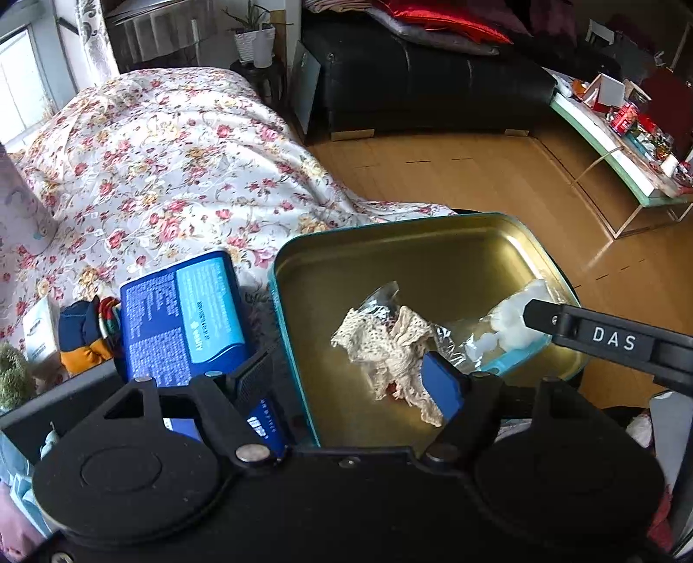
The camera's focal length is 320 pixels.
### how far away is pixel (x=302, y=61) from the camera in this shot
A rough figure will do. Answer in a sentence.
Pixel (x=302, y=61) sits 35 inches from the camera.

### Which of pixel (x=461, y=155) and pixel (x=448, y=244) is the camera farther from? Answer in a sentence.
Between pixel (x=461, y=155) and pixel (x=448, y=244), the one lying at greater depth is pixel (x=461, y=155).

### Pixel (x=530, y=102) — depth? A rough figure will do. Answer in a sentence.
Pixel (x=530, y=102) sits 40 inches from the camera.

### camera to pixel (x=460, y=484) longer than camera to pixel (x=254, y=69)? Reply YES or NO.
NO.

